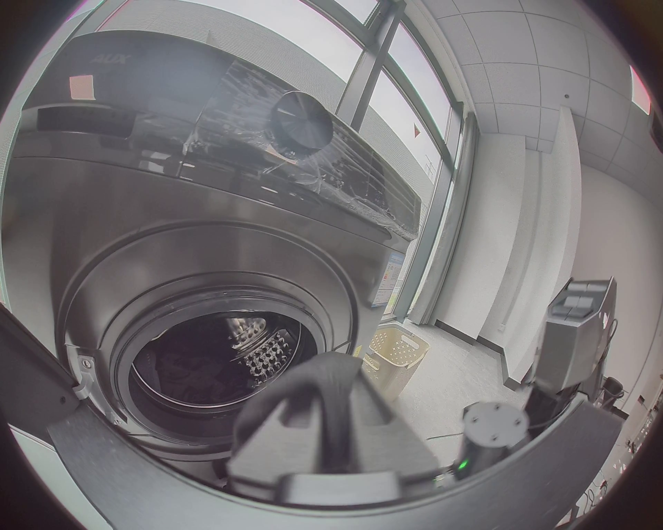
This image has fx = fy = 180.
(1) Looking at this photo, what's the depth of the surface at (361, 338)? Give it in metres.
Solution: 0.35 metres
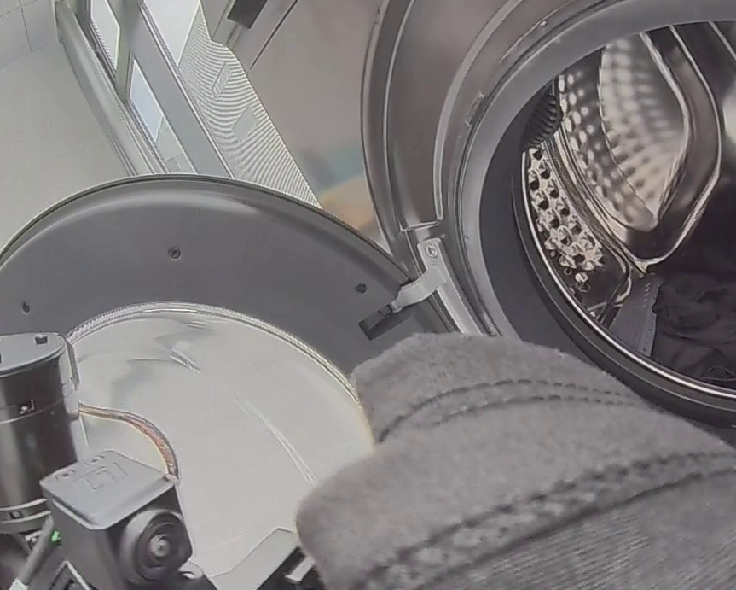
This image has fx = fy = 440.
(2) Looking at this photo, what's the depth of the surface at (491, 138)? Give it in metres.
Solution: 0.21 metres
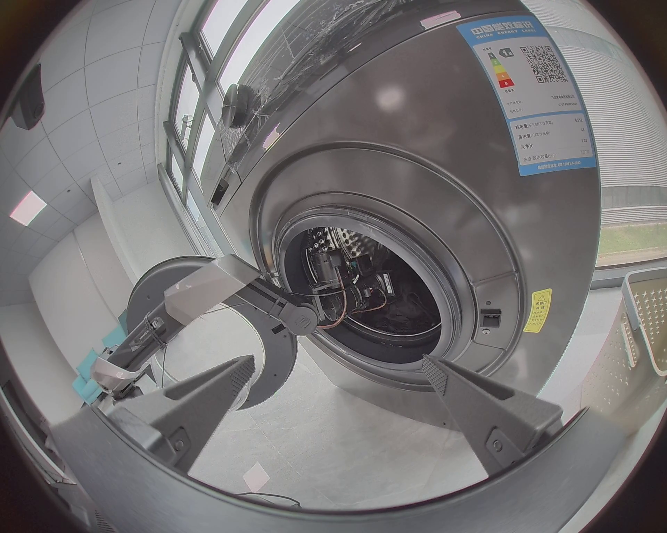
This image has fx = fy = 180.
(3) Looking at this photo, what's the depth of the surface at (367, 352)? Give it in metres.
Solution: 0.36 metres
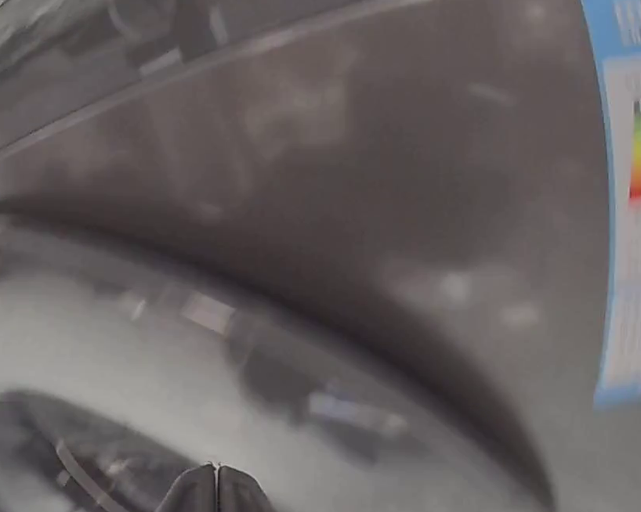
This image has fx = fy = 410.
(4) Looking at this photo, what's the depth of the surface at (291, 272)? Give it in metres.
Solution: 0.11 metres
